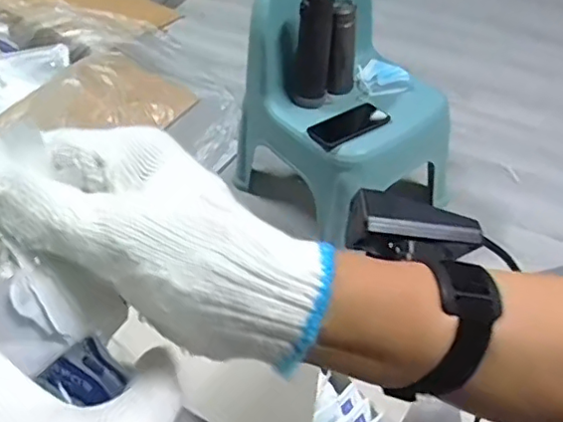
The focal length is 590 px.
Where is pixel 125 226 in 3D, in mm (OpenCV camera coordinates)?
(-56, 6, 214)

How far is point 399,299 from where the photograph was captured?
0.267m

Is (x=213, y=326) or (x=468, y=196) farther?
(x=468, y=196)

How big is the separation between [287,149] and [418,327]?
1.030 metres

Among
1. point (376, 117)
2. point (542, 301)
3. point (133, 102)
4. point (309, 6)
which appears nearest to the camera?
point (542, 301)

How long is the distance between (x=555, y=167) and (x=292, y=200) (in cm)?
75.7

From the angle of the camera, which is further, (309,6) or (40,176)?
(309,6)

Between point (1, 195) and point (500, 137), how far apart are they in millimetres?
1658

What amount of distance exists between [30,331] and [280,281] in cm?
10.0

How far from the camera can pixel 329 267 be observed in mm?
246

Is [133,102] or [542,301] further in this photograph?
[133,102]

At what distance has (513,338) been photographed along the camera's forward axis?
0.918 feet

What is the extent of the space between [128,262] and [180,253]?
0.061ft

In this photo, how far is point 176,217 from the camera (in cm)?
22.1

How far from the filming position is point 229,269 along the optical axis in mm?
222

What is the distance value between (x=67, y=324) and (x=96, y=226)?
50mm

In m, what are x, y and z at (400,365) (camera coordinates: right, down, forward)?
(0.054, 0.070, 0.270)

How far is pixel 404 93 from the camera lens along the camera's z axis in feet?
4.333

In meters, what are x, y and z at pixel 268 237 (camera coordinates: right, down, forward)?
(-0.006, 0.011, 0.247)

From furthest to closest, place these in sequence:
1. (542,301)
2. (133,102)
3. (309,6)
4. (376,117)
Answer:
1. (376,117)
2. (309,6)
3. (133,102)
4. (542,301)

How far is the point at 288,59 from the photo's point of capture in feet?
4.021

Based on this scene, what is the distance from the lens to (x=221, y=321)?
0.227 metres

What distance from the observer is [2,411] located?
0.209 m
